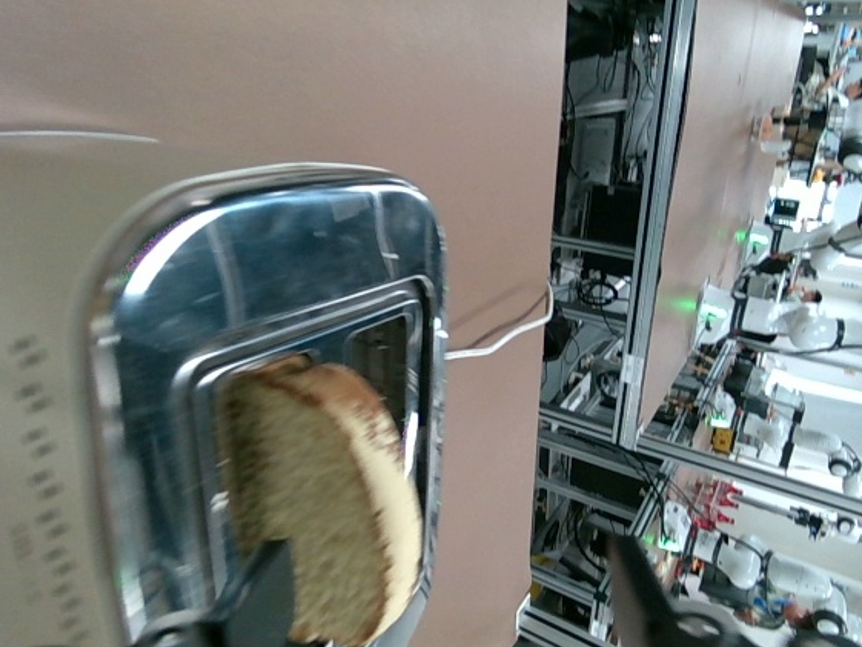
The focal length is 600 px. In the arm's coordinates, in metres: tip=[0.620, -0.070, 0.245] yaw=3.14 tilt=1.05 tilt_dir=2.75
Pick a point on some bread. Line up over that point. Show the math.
Bread: pixel (312, 463)
Spot straight below the gripper: (371, 514)
Error right in the image ≈ -0.003 m
Error up in the image ≈ 0.013 m
Image right, in the arm's axes = (cos(yaw), sin(yaw)) = (cos(3.14), sin(3.14)) = (-1.000, 0.002)
Image up, in the arm's axes = (-sin(yaw), cos(yaw)) = (-0.002, -1.000)
Move = error right × image right + error up × image up = -0.003 × (-1.000, 0.002) + 0.013 × (-0.002, -1.000) = (0.003, -0.013) m
Target = tip + move = (0.620, -0.070) + (0.003, -0.013) = (0.623, -0.083) m
Length of the move = √(0.003² + (-0.013)²) = 0.013 m
Lined up to begin with (within 0.02 m)? 0.013 < 0.02, so yes
